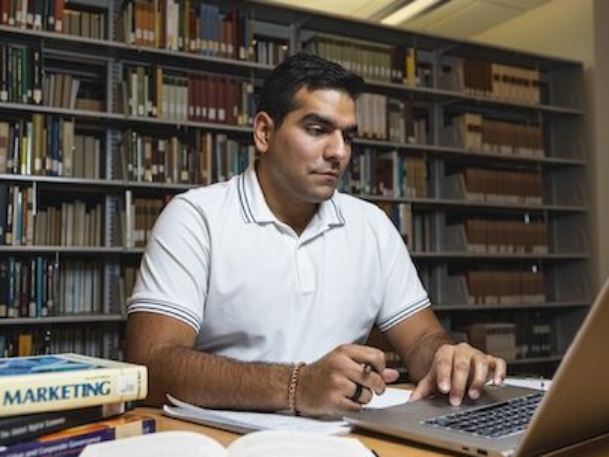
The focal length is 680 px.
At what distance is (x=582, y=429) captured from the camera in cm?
74

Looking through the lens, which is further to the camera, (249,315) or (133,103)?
(133,103)

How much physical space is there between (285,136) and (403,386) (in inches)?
25.4

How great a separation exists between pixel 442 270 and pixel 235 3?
5.99ft

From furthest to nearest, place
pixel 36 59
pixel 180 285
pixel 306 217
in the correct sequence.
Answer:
pixel 36 59 > pixel 306 217 > pixel 180 285

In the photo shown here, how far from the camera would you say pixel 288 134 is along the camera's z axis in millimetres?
1549

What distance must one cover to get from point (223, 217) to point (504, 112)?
10.5 feet

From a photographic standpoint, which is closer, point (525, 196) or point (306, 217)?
point (306, 217)

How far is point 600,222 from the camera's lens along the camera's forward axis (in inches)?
158

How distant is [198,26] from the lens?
321 centimetres

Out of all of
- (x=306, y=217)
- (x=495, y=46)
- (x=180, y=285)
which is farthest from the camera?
(x=495, y=46)

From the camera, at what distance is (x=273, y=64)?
337 centimetres

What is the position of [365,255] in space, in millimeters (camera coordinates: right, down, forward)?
(140, 63, 1551)

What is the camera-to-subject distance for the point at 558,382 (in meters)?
0.62

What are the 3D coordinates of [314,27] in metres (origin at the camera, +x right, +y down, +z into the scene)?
(0.05, -1.07, 3.65)

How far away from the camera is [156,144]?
3095 mm

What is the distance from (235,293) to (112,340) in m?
1.87

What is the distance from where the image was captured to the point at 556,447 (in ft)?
2.36

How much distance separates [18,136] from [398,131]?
1901 mm

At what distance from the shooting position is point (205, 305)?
1.40 m

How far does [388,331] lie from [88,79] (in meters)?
2.29

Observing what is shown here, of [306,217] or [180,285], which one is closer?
[180,285]

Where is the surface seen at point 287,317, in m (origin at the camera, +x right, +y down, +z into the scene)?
(-0.04, 0.19, 1.41)
